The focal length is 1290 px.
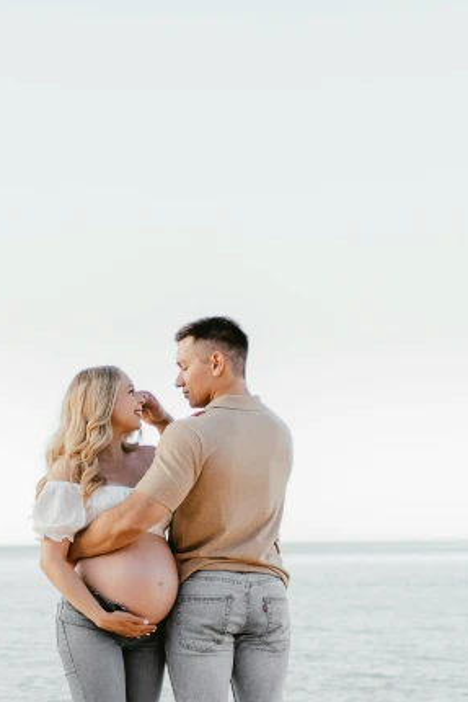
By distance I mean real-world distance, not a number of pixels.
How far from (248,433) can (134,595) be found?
839 mm

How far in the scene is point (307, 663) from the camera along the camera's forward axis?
1769cm

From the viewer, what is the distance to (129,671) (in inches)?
213

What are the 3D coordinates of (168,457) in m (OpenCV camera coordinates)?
(-0.27, 0.44, 5.24)

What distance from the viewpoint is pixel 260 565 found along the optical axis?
5511mm

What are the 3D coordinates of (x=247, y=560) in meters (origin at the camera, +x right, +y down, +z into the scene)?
(0.06, 0.89, 5.47)

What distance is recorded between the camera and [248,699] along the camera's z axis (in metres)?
5.51

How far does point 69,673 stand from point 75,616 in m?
0.24

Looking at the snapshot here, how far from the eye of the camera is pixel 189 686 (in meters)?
5.31

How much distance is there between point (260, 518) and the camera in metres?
5.47

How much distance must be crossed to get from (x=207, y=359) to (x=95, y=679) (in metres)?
1.43

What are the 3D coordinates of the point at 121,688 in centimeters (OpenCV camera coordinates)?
(-46, 139, 524)

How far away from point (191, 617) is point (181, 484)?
1.94 feet

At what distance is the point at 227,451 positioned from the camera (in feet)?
17.7

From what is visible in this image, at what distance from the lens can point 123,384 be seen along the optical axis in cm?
538

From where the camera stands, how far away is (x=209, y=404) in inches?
221

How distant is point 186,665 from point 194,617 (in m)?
0.20

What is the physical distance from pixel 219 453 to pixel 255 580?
0.58m
